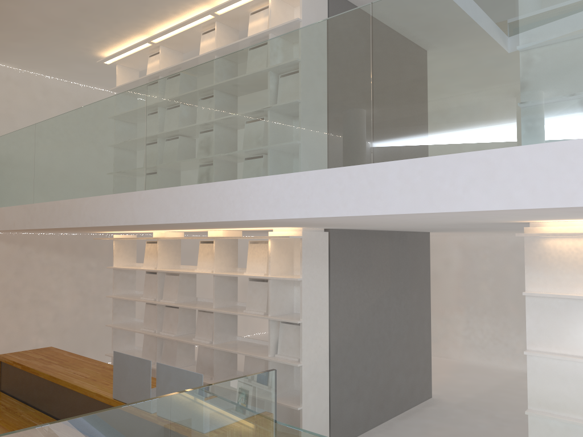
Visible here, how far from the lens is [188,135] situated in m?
3.18

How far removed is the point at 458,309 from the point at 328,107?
18.7 feet

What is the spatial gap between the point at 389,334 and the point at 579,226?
8.30 feet

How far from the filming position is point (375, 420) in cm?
468

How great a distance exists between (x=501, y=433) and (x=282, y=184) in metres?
3.49

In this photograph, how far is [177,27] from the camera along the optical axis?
194 inches

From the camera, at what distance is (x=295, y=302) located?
14.3 ft

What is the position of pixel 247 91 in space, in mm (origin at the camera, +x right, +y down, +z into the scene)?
(-248, -713, 2842)

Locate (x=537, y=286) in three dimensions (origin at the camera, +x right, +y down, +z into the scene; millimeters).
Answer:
(1379, 382, 2833)

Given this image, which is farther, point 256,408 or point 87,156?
point 87,156

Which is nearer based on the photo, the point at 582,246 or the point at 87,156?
the point at 582,246

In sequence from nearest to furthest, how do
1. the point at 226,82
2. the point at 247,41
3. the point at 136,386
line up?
the point at 226,82
the point at 136,386
the point at 247,41

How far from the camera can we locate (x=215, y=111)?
119 inches

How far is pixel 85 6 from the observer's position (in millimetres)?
4662

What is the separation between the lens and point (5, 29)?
5.16m

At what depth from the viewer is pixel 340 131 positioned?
7.91 feet

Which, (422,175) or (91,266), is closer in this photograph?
(422,175)

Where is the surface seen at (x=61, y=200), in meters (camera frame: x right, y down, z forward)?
(-1.95, -0.16, 4.29)

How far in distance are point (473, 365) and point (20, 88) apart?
23.0ft

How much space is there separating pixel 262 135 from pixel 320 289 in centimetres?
176

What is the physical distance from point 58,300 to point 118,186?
12.1ft

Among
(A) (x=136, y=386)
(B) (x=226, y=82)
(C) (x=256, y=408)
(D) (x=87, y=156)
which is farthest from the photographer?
(D) (x=87, y=156)

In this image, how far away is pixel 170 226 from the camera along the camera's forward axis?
372cm
